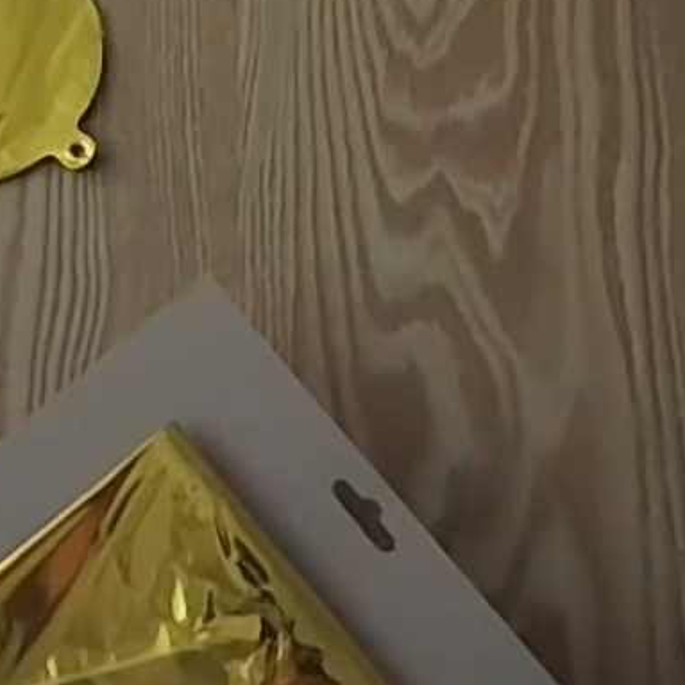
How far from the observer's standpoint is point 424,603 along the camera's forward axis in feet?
1.186

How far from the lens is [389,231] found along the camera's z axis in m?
0.443

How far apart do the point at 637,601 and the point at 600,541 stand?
0.025 metres

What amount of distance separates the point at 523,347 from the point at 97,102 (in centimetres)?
19.8

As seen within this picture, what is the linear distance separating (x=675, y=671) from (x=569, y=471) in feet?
0.263

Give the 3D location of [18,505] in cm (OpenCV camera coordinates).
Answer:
(-10.8, 5.5, 35.2)

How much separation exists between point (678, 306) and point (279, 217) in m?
0.161

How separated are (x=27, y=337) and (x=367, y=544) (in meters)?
0.157

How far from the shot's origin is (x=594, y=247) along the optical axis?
0.451 m

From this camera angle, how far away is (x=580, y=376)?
1.446 ft

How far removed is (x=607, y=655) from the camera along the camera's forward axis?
1.395ft

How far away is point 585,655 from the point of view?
0.423m

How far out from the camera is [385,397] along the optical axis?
430 mm

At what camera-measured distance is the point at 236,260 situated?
0.430 meters

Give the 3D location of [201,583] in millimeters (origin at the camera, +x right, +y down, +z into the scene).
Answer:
(-47, 78, 352)

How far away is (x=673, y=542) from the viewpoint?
17.13 inches

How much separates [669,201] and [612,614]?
0.165m

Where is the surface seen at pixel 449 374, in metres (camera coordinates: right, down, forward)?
(0.040, 0.012, 0.434)

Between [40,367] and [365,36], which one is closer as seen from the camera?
[40,367]
